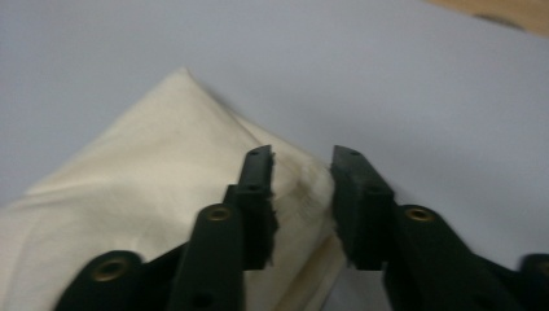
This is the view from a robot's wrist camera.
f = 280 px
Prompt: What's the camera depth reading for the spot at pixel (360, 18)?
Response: Approximately 18.0 cm.

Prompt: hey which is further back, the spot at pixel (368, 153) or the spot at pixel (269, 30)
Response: The spot at pixel (269, 30).

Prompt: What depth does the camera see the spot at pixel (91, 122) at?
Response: Approximately 16.2 cm.

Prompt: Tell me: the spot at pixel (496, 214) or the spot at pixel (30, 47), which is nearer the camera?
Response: The spot at pixel (496, 214).

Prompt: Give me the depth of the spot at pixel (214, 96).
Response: Approximately 16.1 cm.

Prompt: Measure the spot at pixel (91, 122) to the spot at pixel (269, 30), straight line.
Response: Approximately 12.3 cm.

